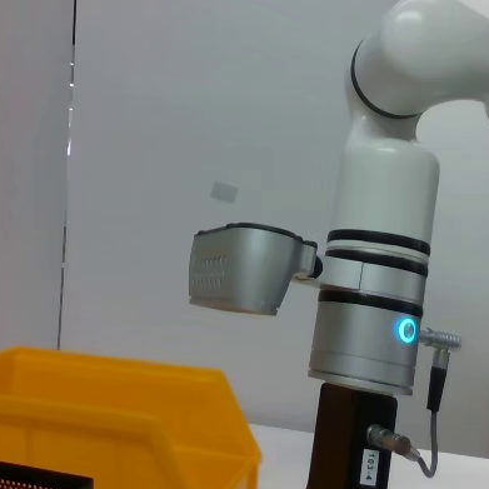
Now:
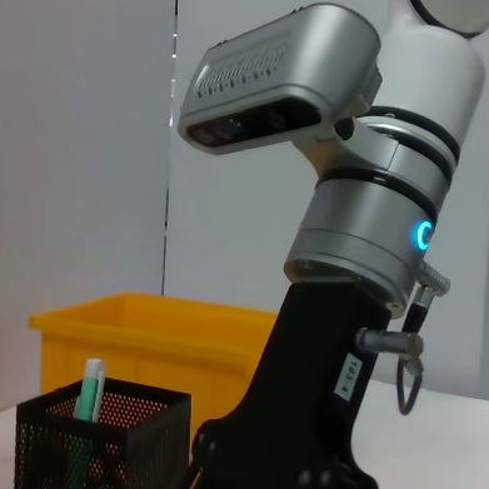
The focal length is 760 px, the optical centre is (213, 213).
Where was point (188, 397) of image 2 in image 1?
[91, 481]
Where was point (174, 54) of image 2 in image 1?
[72, 83]
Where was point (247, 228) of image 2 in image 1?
[150, 268]
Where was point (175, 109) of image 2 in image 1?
[73, 141]
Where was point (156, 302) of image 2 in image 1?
[52, 357]
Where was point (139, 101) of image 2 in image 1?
[33, 133]
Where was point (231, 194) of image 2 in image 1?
[134, 232]
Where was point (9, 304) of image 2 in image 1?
out of view
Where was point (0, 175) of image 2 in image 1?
out of view
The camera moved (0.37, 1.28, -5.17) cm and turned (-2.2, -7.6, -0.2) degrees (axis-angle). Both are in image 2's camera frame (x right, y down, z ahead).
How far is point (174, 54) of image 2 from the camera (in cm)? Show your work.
Same point in image 1: (72, 83)
Lens distortion: small
Corrected for the turn = (72, 83) rotated by (2.2, 7.6, 0.2) degrees = (174, 55)
Parallax in y = 55 − 54 = 1 px, too small to triangulate
Estimated depth ≈ 99.4 cm
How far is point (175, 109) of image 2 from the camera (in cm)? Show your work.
Same point in image 1: (73, 141)
Lens distortion: small
Corrected for the turn = (73, 141) rotated by (2.2, 7.6, 0.2) degrees = (175, 112)
Parallax in y = 112 − 109 = 3 px, too small to triangulate
Estimated depth ≈ 99.1 cm
